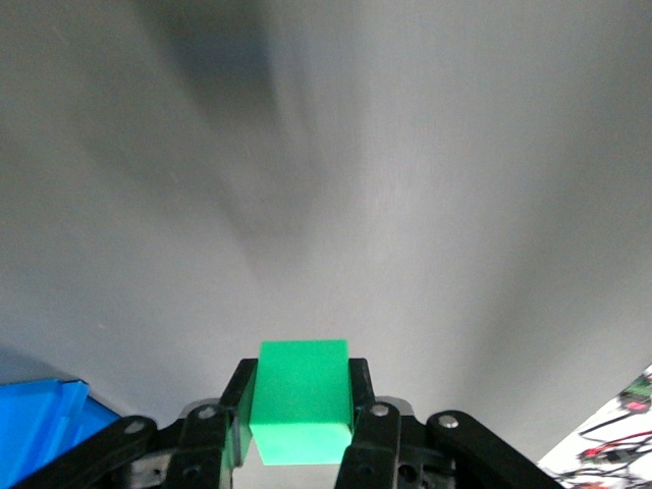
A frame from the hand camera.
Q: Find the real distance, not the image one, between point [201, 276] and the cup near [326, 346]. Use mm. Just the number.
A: No cup visible.
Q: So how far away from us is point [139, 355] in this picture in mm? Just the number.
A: 372
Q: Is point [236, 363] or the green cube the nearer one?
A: green cube
